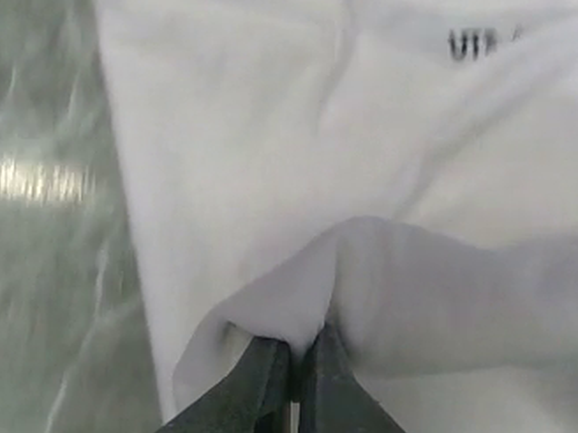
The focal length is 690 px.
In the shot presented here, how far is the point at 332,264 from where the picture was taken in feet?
0.535

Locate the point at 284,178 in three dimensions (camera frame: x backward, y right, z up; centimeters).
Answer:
(-26.4, -0.1, 1.4)

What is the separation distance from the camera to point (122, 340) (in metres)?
0.253

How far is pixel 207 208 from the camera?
258 mm

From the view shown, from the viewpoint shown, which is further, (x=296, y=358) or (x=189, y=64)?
(x=189, y=64)

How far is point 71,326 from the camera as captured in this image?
24.9 cm

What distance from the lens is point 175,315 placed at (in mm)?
254

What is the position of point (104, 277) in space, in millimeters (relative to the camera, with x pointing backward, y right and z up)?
(-252, -66, -22)

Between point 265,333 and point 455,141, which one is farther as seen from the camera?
point 455,141

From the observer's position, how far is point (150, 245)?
9.99 inches

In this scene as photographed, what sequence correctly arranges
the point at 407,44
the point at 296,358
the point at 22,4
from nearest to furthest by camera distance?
the point at 296,358
the point at 22,4
the point at 407,44

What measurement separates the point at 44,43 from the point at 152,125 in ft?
0.150

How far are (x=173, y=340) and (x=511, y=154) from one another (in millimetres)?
156

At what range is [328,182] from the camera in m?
0.267

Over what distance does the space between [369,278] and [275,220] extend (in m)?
0.095

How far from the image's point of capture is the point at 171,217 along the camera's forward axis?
0.255 metres

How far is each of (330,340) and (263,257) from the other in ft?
0.441

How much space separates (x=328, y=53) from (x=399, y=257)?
0.111 meters

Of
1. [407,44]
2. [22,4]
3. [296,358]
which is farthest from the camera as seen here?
[407,44]

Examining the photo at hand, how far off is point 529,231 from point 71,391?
19.2 centimetres

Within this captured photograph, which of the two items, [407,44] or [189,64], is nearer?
[189,64]

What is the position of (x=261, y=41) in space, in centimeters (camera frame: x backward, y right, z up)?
(-26.0, -1.0, 6.5)

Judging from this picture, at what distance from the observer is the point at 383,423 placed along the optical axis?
8.8 cm
